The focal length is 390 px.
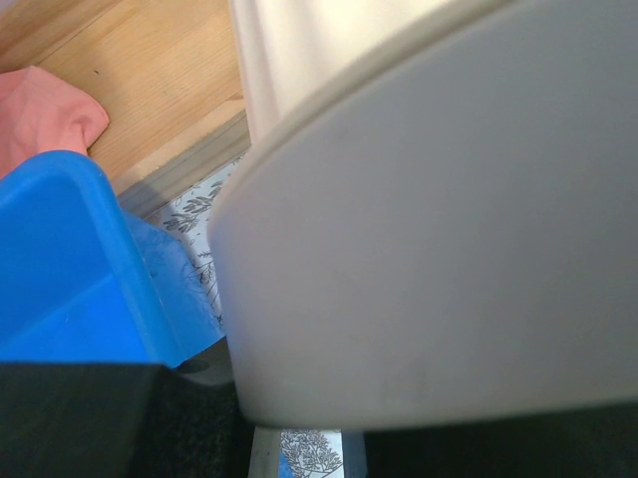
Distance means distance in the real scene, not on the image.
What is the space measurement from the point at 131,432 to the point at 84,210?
281mm

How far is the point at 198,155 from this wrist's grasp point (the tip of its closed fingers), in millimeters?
206

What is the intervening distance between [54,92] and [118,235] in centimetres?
25.1

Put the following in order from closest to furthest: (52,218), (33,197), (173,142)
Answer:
1. (33,197)
2. (52,218)
3. (173,142)

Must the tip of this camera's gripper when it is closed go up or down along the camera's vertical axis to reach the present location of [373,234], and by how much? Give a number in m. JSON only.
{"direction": "up", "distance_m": 0.020}

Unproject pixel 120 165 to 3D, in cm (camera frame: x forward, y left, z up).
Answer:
(36.2, 18.9, 7.4)

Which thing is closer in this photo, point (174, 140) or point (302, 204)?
point (302, 204)

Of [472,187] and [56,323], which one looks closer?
[472,187]

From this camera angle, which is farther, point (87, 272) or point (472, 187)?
point (87, 272)

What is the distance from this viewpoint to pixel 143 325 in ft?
0.64

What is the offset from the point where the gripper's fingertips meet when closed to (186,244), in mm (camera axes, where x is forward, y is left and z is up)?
(189, 114, 19)

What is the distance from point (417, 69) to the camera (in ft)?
0.15

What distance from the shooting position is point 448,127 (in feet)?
0.15

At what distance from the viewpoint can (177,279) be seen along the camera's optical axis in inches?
11.45

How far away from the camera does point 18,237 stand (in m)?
0.26

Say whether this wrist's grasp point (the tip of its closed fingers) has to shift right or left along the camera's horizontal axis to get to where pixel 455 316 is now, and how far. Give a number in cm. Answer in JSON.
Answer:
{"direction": "right", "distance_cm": 1.9}

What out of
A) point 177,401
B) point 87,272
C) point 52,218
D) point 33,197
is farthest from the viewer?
point 87,272

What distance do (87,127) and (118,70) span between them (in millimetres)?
67

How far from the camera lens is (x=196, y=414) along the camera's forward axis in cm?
3.1

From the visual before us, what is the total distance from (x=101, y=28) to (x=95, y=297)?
0.27m

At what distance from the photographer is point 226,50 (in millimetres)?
353

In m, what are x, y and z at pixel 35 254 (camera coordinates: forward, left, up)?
(0.282, 0.210, -0.007)

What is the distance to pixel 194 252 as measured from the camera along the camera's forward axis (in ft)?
1.10

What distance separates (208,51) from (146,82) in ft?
0.23

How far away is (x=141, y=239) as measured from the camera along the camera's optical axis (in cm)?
25.6

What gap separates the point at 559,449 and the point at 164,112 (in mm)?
393

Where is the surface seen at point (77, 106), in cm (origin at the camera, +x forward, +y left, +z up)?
(36.2, 23.0, 13.1)
